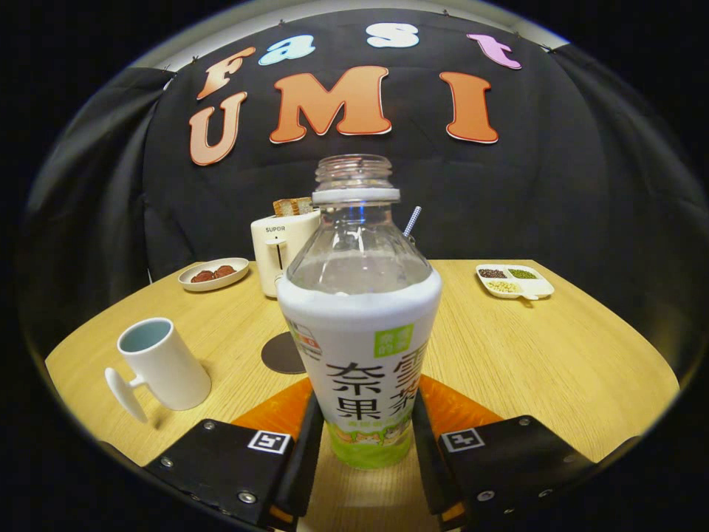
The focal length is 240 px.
### Is the dark coaster at x=281, y=352 less than 44 cm away from where the picture was taken? True or false?
true

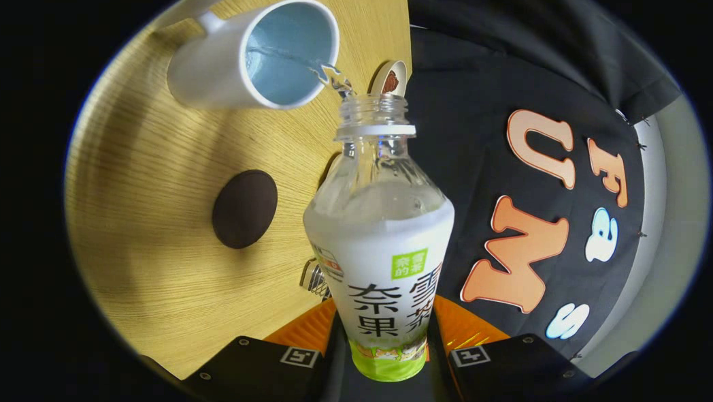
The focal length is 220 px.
### Is the dark brown round coaster at x=244, y=209 less than 9 cm away from where the picture was taken? True or false?
false

